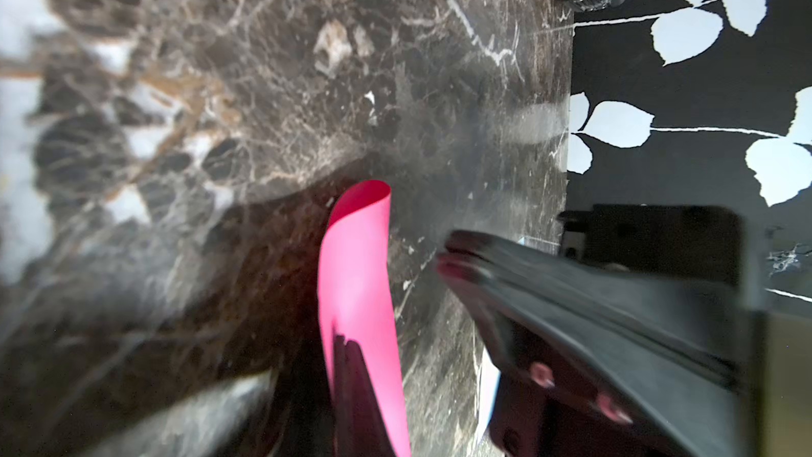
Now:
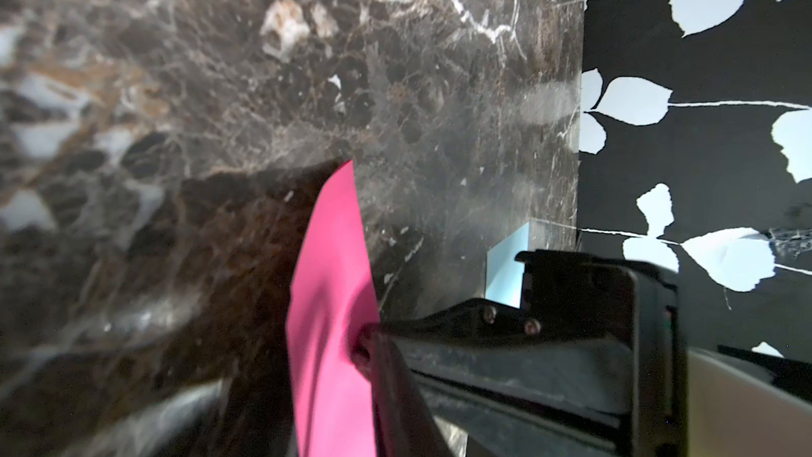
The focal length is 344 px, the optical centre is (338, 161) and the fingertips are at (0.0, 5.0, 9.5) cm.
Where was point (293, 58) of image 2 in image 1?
[338, 74]
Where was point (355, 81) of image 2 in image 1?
[386, 97]
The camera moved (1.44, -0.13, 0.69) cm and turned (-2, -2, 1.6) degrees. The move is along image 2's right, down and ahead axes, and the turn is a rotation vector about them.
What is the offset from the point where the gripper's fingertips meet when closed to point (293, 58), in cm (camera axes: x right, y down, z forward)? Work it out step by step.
In image 1: (338, 74)
Lens distortion: small
With the camera's turn undone = (338, 74) rotated by (2, 2, -1.6) degrees = (347, 61)
Parallax in x = 347 - 293 = 54 px
Pixels from centre = 347 - 338 = 9 px
Depth = (focal length * move right - pixels from centre * move ahead) / parallax = (344 * 1.44 - 9 * 0.69) / 54 = (495.36 - 6.21) / 54 = 489.15 / 54 = 9.1 cm
Right of the camera: about -1.2 cm
Down from the camera: about -2.5 cm
From the fingertips = (right, down, depth) - fingertips = (-1.2, -2.5, 9.1) - (0.0, 5.0, 9.5) = (-1.2, -7.5, -0.4) cm
Is that point where the fingertips would close? no
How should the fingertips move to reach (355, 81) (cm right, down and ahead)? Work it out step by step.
In image 1: (386, 97)
Lens distortion: small
With the camera's turn undone = (386, 97) rotated by (2, 2, -1.6) degrees = (397, 83)
Parallax in x = 397 - 355 = 42 px
Pixels from centre = 397 - 338 = 59 px
Depth = (focal length * move right - pixels from centre * move ahead) / parallax = (344 * 1.44 - 59 * 0.69) / 42 = (495.36 - 40.71) / 42 = 454.65 / 42 = 10.8 cm
Right of the camera: about 0.5 cm
Down from the camera: about -2.3 cm
From the fingertips = (right, down, depth) - fingertips = (0.5, -2.3, 10.8) - (0.0, 5.0, 9.5) = (0.5, -7.3, 1.3) cm
Is that point where the fingertips would close? no
